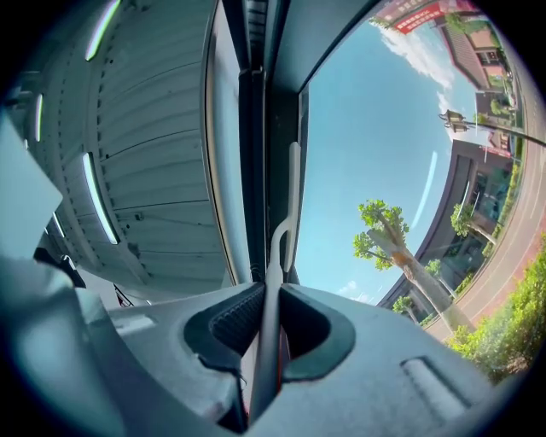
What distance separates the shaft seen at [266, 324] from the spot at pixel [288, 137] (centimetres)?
25.2 centimetres
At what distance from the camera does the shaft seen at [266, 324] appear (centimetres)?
8.2 centimetres
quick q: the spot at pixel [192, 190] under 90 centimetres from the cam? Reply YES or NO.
NO
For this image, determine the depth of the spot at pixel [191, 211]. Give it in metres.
1.242 metres
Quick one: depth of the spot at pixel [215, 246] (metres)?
1.469 metres
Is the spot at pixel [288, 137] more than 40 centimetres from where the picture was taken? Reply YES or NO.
NO
